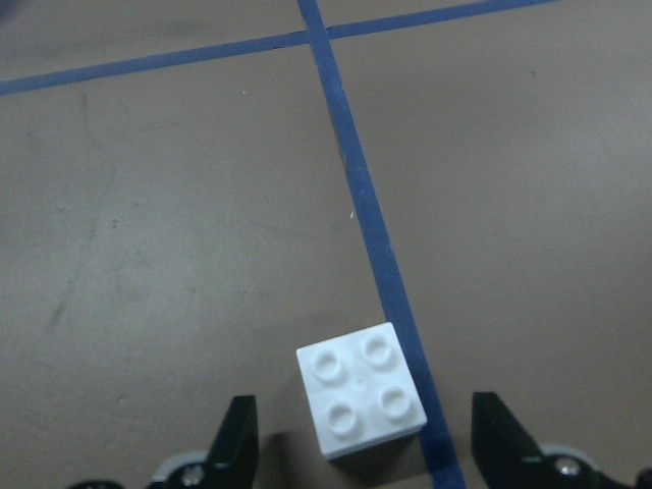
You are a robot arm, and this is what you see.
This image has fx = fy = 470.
the point at (42,417) depth: 16.1 cm
the point at (401,253) distance from viewpoint: 18.6 cm
the point at (383,423) compared to the point at (402,296), nearer: the point at (383,423)
the point at (398,229) z-depth: 19.1 cm
the point at (21,468) distance to camera: 15.4 cm
3D dist the point at (402,296) to the point at (534,183): 7.7 cm
viewer distance to the point at (534,183): 19.8 cm
